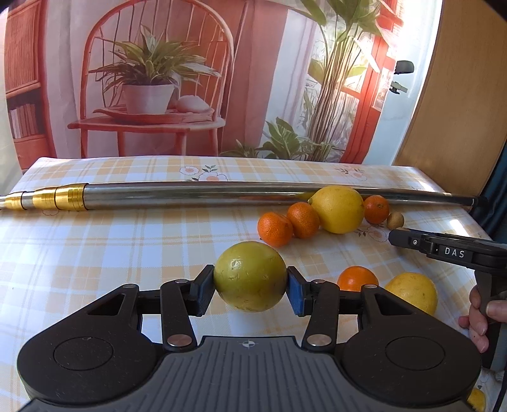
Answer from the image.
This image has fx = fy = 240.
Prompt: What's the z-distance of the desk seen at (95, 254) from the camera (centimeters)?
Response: 18.5 centimeters

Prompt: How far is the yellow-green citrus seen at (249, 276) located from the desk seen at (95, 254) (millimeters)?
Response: 156 millimeters

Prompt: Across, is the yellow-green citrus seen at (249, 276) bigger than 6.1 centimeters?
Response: Nope

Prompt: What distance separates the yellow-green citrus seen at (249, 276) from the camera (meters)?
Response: 0.124 meters

